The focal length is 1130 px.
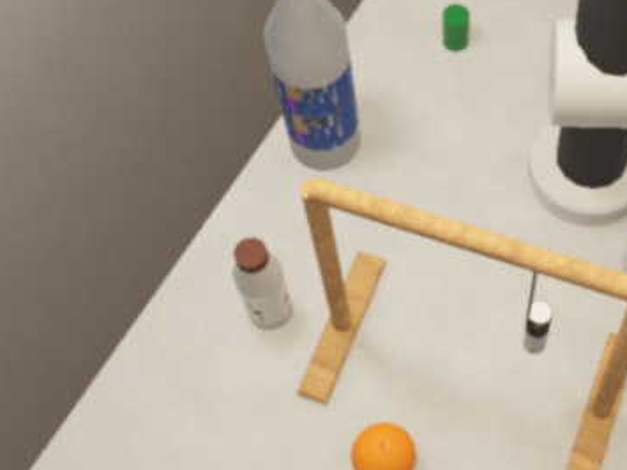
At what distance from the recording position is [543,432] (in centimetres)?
104.0

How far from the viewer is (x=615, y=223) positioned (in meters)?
1.132

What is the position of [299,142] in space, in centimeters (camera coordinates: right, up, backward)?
(-1.4, 9.4, -116.0)

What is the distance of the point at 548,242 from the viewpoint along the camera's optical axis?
1130mm

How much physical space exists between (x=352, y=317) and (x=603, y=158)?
288mm

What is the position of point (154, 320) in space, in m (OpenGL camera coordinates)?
(-0.156, -0.085, -1.138)

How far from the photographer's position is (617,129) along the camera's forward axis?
1.018 meters

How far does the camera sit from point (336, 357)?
1.085 metres

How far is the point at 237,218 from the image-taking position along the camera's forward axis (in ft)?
3.876

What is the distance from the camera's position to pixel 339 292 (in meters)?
1.018

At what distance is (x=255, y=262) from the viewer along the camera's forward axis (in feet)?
3.319

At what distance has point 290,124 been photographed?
44.88 inches

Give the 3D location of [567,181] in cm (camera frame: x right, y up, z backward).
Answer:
(25.6, 5.5, -112.1)
